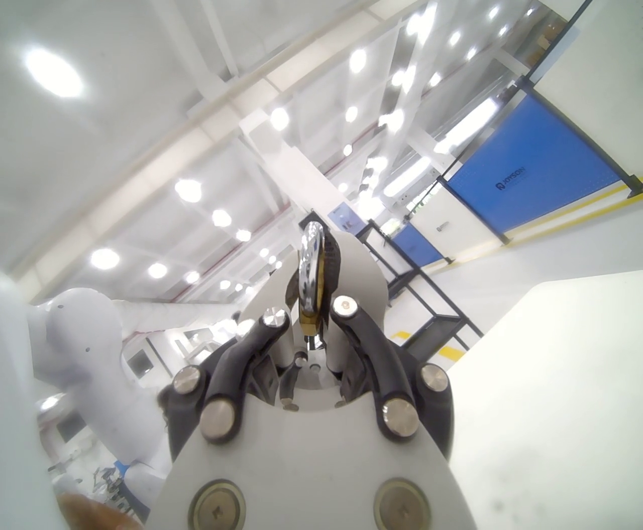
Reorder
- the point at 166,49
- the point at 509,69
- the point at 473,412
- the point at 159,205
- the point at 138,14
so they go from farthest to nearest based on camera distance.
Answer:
the point at 509,69 → the point at 159,205 → the point at 166,49 → the point at 138,14 → the point at 473,412

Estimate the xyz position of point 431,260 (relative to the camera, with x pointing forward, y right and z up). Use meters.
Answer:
(4.286, 2.062, -0.118)

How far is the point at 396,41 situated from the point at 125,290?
5647 millimetres

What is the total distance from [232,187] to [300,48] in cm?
204.6

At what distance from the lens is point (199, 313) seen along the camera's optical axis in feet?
17.929

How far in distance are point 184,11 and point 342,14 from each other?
5.612ft

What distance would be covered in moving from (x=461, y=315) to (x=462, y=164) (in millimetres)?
1995

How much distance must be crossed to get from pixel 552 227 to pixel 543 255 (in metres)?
0.439

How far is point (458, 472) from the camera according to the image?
0.323 meters

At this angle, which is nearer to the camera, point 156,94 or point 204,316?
point 156,94

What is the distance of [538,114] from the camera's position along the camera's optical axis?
5.488 ft

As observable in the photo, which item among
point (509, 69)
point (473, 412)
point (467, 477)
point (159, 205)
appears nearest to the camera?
point (467, 477)

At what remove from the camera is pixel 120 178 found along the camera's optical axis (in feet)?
8.020

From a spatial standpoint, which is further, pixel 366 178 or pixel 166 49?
pixel 366 178

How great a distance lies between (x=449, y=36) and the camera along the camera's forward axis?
3.410 meters

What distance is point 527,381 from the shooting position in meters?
0.361

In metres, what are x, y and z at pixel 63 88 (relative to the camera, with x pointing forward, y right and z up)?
(1.710, -1.985, 1.310)

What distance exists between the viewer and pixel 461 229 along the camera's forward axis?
3198 millimetres

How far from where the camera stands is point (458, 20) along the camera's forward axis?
127.83 inches

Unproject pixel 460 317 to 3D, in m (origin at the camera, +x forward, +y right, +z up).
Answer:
(1.214, 0.741, -0.325)

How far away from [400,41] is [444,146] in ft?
7.091

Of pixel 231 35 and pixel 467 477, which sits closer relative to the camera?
pixel 467 477

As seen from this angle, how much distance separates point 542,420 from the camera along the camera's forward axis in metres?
0.288
